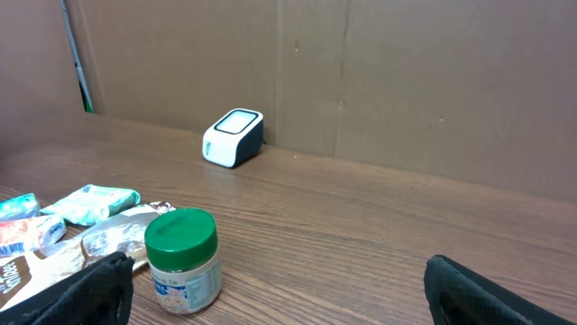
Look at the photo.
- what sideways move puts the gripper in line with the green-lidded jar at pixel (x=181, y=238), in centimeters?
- Left: 9.6 cm.
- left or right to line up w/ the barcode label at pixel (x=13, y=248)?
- Left.
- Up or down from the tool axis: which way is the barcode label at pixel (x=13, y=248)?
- Down.
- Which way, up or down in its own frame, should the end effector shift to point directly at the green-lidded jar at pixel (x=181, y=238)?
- Down.
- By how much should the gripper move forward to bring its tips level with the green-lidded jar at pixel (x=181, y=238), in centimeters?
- Around 13.9 cm.
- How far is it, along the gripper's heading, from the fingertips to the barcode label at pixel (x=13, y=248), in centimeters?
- Around 19.0 cm.
